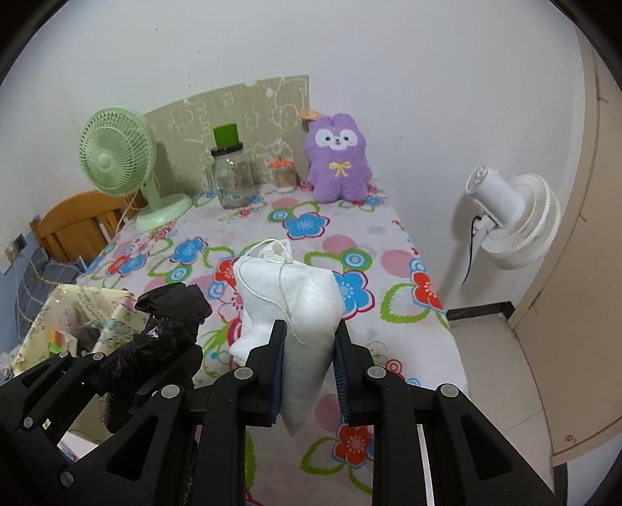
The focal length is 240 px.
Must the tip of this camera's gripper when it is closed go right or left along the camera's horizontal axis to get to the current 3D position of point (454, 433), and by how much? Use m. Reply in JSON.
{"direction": "right", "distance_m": 0.039}

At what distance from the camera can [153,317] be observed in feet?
0.326

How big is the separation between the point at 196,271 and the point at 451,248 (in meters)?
0.800

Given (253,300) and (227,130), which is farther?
(227,130)

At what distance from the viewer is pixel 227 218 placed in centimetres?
48.7

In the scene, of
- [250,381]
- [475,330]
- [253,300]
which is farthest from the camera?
[475,330]

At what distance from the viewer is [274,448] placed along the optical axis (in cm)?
16.5

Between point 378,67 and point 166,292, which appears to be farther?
point 378,67

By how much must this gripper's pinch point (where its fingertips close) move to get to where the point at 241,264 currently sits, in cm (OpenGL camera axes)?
(-3.9, 3.8, -0.3)

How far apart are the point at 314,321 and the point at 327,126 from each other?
508 millimetres

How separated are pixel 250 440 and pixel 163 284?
0.282 m

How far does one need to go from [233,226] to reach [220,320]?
0.230 metres

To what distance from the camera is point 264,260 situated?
13.0cm

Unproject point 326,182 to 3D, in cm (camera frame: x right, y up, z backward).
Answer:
(3.6, 17.3, -47.4)

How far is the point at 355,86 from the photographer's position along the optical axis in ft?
1.484

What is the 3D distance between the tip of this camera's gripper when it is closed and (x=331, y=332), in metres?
0.026

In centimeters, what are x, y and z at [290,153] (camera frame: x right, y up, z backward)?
(-4.7, 29.5, -57.4)

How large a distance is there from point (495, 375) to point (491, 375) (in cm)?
2.6

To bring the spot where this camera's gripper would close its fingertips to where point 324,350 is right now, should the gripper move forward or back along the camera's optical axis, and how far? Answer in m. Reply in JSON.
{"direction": "back", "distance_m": 0.025}

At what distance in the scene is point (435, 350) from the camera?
22.5 cm

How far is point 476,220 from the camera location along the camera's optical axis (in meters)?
0.516

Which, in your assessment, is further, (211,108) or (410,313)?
(211,108)

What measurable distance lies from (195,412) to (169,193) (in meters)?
0.751

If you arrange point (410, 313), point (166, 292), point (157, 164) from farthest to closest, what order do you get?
point (157, 164), point (410, 313), point (166, 292)

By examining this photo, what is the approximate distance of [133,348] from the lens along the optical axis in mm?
93

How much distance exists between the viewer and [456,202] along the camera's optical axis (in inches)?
25.07

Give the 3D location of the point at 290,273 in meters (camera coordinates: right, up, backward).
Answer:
(-0.009, -0.003, -0.117)
